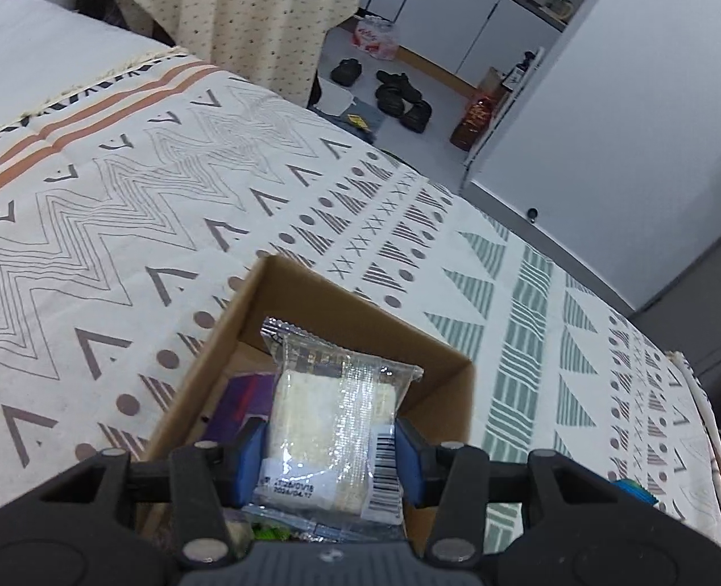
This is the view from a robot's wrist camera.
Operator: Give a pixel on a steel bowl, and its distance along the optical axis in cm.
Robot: The camera can't see the steel bowl from here.
Operator: Where in the image can you see a patterned cloth?
Robot: <50, 242>
Operator: Locate the open cardboard box and estimate the distance from the camera (cm).
Robot: <381, 316>, 25.9 cm
